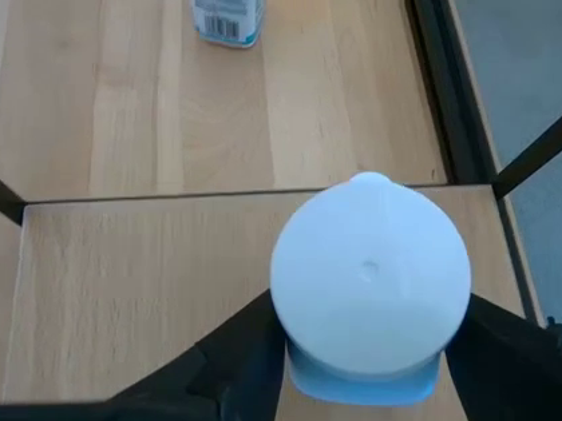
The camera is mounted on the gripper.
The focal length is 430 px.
- closer to the fingers: the white bottle near <230, 34> or the white cap
- The white cap.
